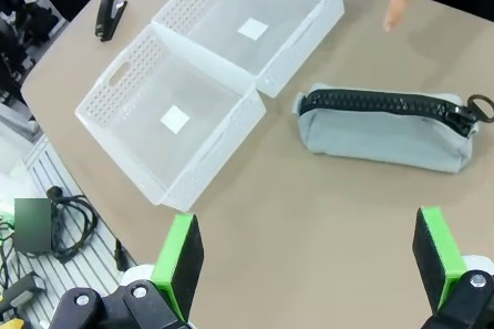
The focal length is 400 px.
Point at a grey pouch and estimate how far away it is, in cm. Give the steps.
Location: (343, 134)
Edges: (298, 122), (474, 134)
Apparent size = sqrt((474 - 298)^2 + (134 - 122)^2) = 176 px
Physical size ≈ 21.8 cm
Distance = focal length * physical size / apparent size = 400 * 21.8 / 176 = 49.5 cm
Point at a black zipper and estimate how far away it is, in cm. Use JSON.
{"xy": [460, 117], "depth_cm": 42.3}
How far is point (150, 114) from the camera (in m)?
0.673
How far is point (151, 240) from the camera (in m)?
0.547
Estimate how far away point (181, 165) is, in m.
0.596
